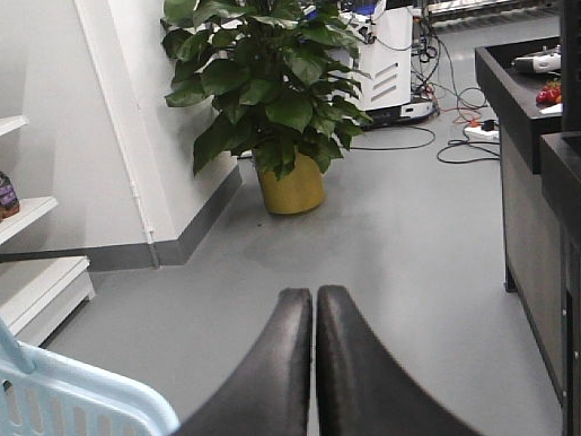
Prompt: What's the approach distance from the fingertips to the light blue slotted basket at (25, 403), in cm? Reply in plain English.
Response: Along where the gripper points, the separation between its tips and the light blue slotted basket at (25, 403) is 17.7 cm.

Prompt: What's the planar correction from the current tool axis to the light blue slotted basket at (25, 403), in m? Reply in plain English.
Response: The sideways and vertical offset from the gripper's axis to the light blue slotted basket at (25, 403) is 0.177 m to the left and 0.181 m down.

